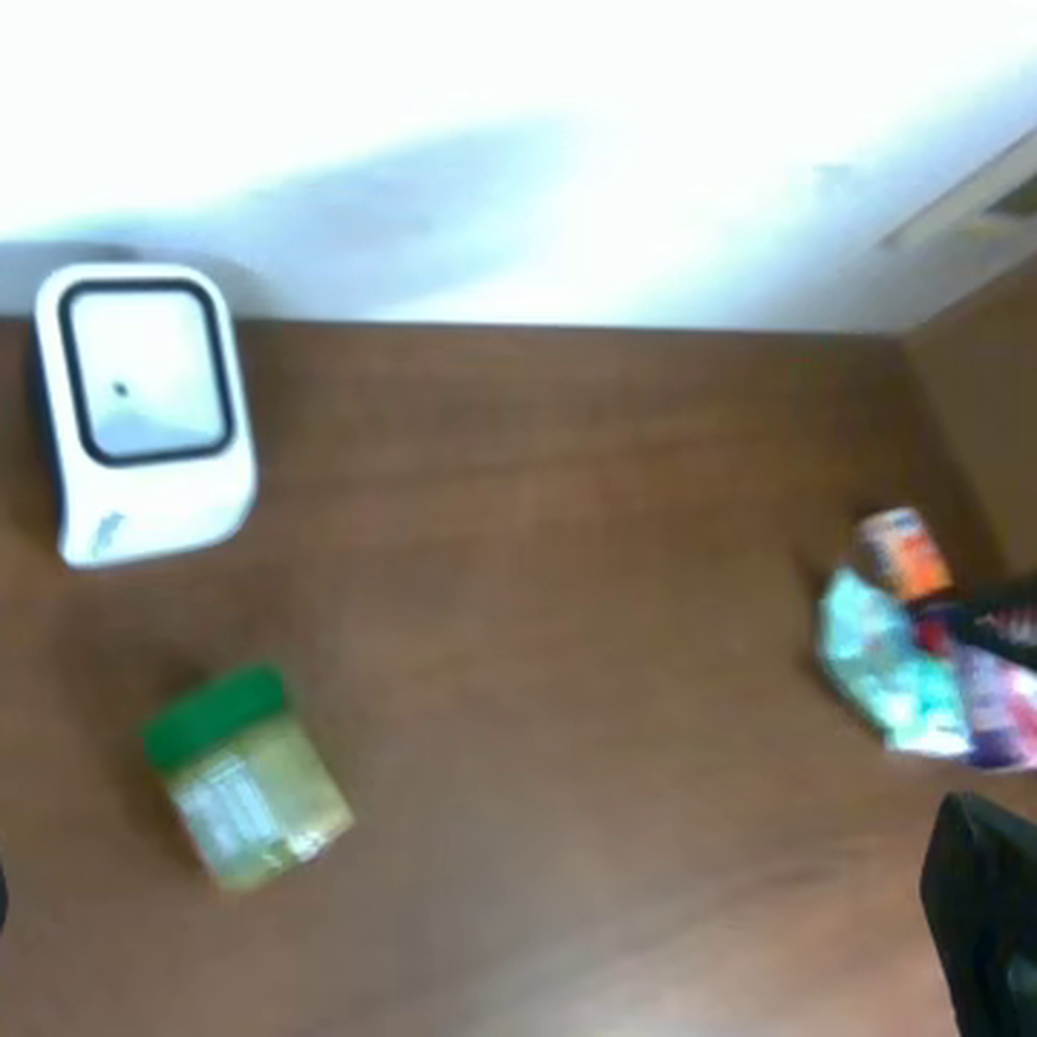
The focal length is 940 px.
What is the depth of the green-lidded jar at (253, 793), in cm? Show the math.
Actual span ≈ 8.2 cm
Edges: (200, 689), (290, 866)
Apparent span = √((290 - 200)² + (866 - 689)²) = 199 px
Depth = focal length × actual span / apparent span = 940 × 8.2 / 199 = 38.7 cm
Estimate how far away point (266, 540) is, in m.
0.506
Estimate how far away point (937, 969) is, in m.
0.633
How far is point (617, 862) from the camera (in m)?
0.537
